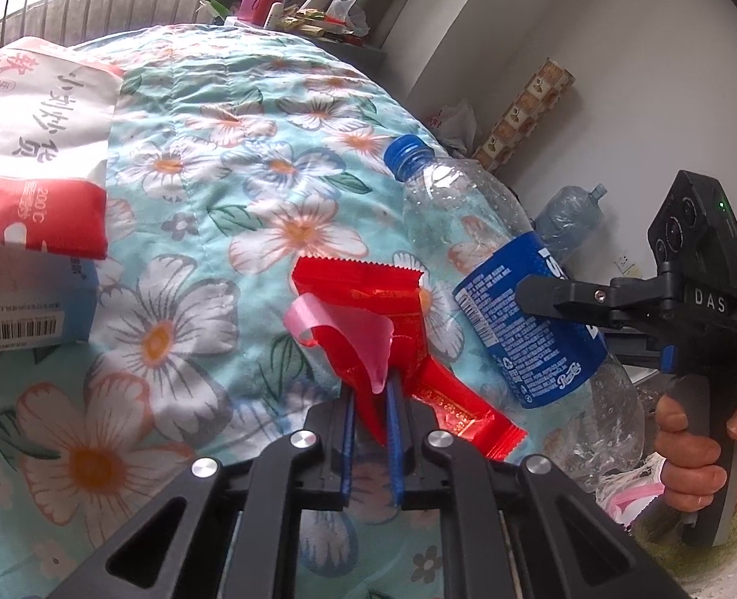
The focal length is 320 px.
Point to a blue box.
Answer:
(20, 307)

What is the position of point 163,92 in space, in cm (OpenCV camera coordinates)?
(-16.2, -16.5, 17.1)

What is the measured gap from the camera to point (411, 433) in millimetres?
79

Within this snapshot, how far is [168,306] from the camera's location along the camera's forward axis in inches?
4.13

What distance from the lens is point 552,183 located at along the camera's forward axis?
4.456 feet

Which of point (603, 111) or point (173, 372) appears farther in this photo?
point (603, 111)

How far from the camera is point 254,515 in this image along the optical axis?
49 millimetres

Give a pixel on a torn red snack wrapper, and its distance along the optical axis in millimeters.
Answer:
(365, 307), 113 millimeters

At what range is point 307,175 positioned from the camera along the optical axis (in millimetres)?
178

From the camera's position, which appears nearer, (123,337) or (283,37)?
(123,337)

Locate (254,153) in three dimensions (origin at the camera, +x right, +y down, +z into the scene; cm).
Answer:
(-6.9, -8.9, 17.1)

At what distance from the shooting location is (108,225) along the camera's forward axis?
107 mm

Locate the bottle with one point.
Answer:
(509,284)

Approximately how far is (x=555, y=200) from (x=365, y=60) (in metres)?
1.028

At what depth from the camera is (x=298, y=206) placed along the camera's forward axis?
0.161m

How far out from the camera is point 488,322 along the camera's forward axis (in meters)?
0.154

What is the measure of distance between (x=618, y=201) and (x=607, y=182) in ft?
0.358

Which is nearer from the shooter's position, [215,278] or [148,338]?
[148,338]

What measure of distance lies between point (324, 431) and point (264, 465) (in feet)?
0.070

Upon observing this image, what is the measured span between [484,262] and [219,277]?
0.124 m
